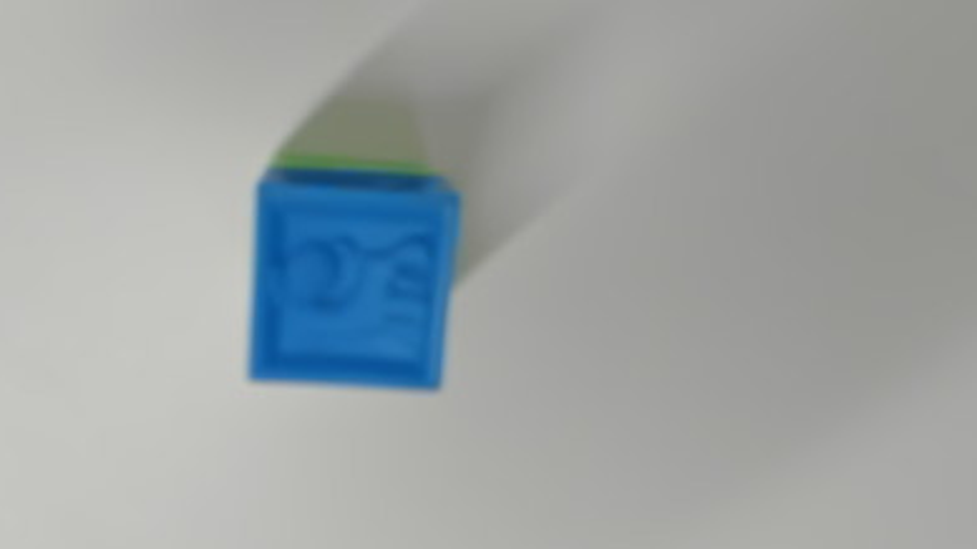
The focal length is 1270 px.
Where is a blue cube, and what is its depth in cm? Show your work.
Pixel: (353, 243)
Edges: (259, 271), (450, 282)
Size in pixels = √((450 - 259)² + (282 - 271)²) = 191 px
True size ≈ 5.1 cm
Distance = focal length × true size / size in pixels = 1270 × 5.1 / 191 = 33.9 cm
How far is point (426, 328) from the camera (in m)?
0.347
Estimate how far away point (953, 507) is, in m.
0.470
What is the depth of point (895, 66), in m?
0.422
